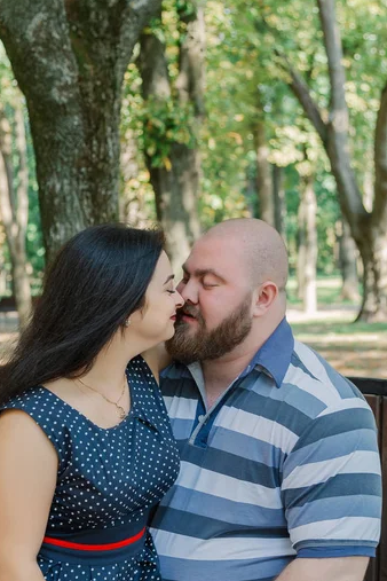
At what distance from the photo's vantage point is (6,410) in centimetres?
233

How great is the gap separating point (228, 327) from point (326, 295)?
116 feet

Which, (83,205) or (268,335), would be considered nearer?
(268,335)

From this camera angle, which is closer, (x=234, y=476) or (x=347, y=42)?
(x=234, y=476)

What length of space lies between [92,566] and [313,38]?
72.5 feet

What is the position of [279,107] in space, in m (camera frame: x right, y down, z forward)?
(2.10, -4.45, 24.41)

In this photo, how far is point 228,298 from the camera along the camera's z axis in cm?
279

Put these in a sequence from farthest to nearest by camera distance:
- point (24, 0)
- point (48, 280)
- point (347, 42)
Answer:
point (347, 42) > point (24, 0) > point (48, 280)

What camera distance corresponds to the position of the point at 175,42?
43.1 ft

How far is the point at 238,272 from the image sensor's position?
2.80 metres

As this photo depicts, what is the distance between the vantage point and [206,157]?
21.2m

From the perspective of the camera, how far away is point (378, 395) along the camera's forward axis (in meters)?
3.33

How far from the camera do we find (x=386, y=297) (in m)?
19.6

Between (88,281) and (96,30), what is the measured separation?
11.1 ft

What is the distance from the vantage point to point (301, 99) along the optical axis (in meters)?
18.8

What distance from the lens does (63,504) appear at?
2370 mm

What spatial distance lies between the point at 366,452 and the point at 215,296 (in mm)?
605

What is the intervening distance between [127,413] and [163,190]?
9.73 metres

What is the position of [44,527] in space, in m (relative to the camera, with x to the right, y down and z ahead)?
(-0.35, 0.55, 2.31)

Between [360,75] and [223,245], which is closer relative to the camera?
[223,245]

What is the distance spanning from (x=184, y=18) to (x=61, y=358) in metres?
10.9

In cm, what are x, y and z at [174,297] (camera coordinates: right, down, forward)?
(-5, 2, 262)

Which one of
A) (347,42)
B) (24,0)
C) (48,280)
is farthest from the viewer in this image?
(347,42)
